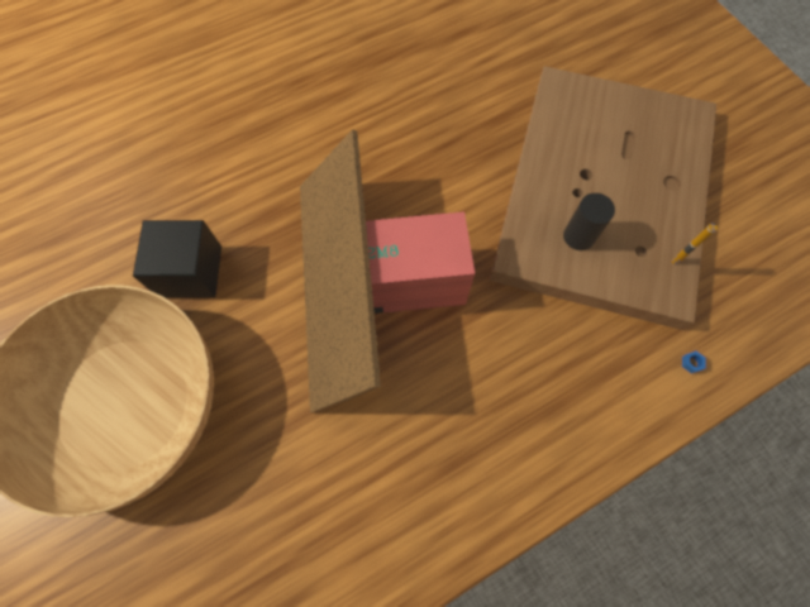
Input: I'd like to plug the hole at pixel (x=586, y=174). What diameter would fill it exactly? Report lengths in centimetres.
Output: 1.0 cm
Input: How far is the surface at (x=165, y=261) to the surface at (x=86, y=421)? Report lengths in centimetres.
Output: 11.7 cm
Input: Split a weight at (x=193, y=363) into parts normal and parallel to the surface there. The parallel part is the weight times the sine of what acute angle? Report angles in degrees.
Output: 35 deg
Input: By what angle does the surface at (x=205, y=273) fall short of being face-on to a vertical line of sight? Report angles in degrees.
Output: 90 deg
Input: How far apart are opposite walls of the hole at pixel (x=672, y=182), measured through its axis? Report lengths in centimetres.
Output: 1.3 cm
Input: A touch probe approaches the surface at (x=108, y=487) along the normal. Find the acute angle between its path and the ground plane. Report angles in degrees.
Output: 55 deg
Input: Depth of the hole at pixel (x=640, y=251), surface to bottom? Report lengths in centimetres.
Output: 0.4 cm
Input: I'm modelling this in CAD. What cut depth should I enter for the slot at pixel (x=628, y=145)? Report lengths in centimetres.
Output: 0.4 cm
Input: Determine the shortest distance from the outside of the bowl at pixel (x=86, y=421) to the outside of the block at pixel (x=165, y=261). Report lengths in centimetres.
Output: 0.8 cm
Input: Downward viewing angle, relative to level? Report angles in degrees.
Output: 69 deg
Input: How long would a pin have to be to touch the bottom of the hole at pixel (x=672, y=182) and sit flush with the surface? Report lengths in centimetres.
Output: 0.3 cm
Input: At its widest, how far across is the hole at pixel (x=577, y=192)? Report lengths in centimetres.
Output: 0.8 cm
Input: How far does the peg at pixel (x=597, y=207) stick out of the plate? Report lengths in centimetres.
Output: 4.0 cm
